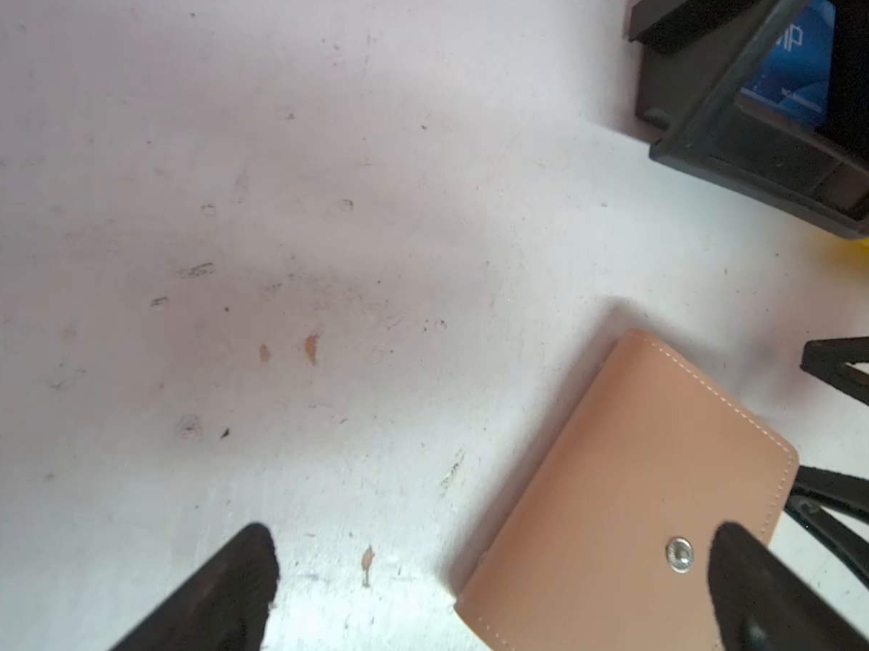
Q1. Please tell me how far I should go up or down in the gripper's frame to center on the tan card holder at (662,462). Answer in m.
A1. down 0.036m

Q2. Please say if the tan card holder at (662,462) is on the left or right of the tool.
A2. right

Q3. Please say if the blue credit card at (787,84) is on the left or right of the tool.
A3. right

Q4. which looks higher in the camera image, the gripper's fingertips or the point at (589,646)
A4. the gripper's fingertips

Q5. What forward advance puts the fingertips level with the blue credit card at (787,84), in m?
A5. 0.159m

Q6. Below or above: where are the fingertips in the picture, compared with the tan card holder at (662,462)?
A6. below

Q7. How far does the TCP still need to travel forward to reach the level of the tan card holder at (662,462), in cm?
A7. 5.7cm

